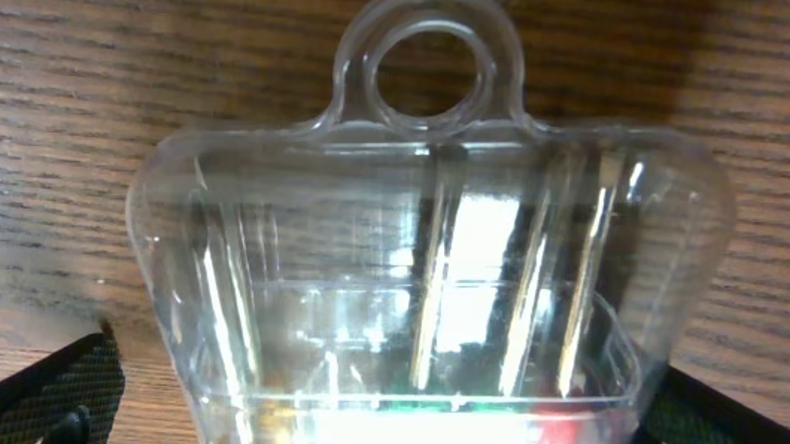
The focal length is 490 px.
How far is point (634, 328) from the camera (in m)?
0.090
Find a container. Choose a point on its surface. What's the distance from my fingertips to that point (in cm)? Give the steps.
Where the fingertips would meet: at (349, 360), depth ≈ 9.5 cm
Container: at (425, 276), depth ≈ 8.4 cm
Forward = object depth - fingertip depth = 8.4 - 9.5 = -1.1 cm
Right of the fingertips ≈ 1.3 cm
Down from the fingertips ≈ -1.9 cm
Total distance = √(forward² + right² + down²) = √((-1.1)² + 1.3² + (-1.9)²) = 2.6 cm
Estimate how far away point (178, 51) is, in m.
0.065
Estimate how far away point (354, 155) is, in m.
0.073
